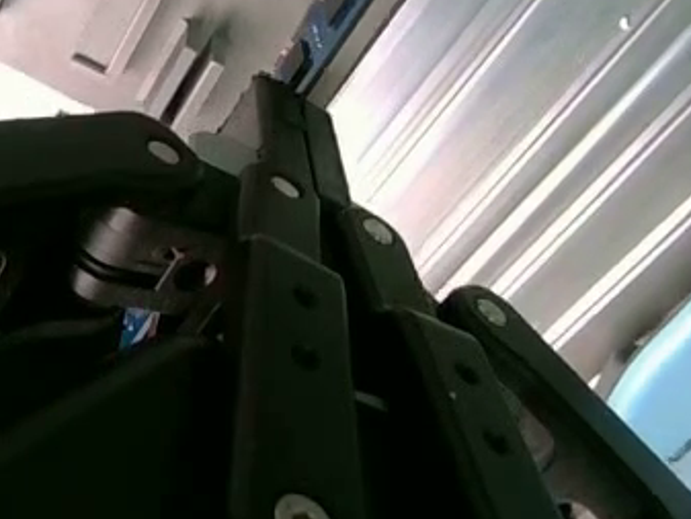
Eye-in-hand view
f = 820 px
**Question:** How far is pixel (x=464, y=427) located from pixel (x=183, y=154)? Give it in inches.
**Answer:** 2.2

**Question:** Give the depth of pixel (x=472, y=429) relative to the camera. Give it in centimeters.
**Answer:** 9.2

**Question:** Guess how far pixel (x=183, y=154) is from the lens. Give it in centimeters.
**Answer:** 11.6

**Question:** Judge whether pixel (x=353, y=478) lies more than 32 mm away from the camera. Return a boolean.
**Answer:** True

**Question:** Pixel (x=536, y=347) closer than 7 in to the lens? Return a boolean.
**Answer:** True

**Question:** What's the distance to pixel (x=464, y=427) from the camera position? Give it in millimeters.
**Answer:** 91

